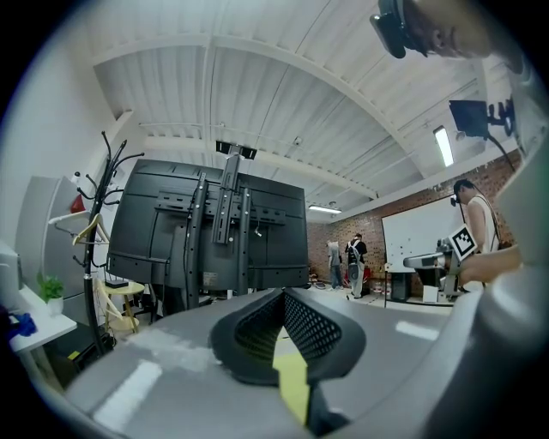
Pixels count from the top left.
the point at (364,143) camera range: 1.7 m
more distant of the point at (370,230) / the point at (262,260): the point at (370,230)
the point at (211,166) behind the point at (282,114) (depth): 1.0 m
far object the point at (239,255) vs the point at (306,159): the point at (306,159)
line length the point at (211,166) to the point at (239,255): 2.6 m
